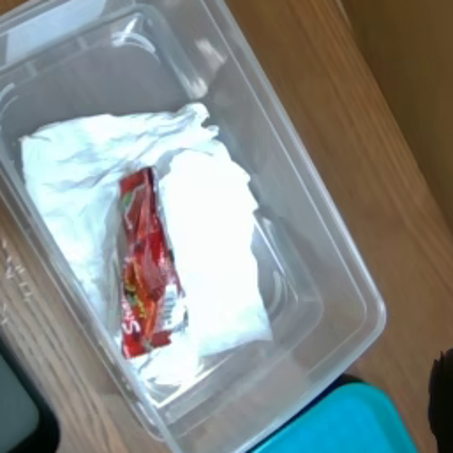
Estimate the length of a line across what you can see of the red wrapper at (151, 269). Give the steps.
Real size ~ 13.2 cm
Opposite edges: (148, 168), (154, 348)
Apparent size = sqrt((154 - 148)**2 + (348 - 168)**2) = 180 px
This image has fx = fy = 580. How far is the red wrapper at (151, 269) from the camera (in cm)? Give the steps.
Depth = focal length * real size / apparent size = 580 * 13.2 / 180 = 42.5 cm
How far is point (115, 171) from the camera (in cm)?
44.4
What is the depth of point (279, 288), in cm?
50.0
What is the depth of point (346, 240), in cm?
41.2
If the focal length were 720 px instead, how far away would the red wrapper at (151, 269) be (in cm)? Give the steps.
Depth = focal length * real size / apparent size = 720 * 13.2 / 180 = 52.8 cm
